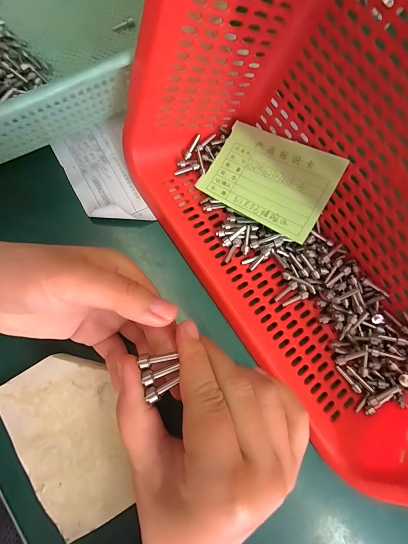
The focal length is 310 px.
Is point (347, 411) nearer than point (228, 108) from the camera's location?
Yes

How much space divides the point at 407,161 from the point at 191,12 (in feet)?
0.503

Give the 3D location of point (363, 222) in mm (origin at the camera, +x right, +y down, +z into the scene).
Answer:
(115, -36, 227)

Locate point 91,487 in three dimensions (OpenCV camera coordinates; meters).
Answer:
(-0.073, 0.140, 0.203)

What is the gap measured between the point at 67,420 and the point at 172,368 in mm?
107

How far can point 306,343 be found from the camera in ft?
0.772

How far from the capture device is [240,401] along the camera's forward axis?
14.7 cm

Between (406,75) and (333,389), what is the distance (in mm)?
202

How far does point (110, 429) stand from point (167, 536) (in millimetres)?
91

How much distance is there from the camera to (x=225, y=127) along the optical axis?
0.267 meters

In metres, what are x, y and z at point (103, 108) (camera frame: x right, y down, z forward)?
(-0.082, -0.132, 0.254)

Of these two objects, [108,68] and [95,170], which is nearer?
[108,68]

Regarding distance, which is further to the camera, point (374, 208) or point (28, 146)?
point (28, 146)

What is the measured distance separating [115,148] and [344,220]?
0.202 m

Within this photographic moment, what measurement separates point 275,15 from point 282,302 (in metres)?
0.189

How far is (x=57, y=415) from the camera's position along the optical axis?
0.704 ft

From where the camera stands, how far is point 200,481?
127 millimetres

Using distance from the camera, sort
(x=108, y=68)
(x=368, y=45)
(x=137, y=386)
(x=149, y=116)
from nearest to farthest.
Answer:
1. (x=137, y=386)
2. (x=368, y=45)
3. (x=108, y=68)
4. (x=149, y=116)

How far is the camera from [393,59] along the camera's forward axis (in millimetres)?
176

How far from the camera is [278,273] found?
250mm

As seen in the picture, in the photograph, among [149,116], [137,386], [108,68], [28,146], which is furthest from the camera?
[28,146]

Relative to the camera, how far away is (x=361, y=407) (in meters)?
0.221

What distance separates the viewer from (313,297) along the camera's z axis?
248 mm
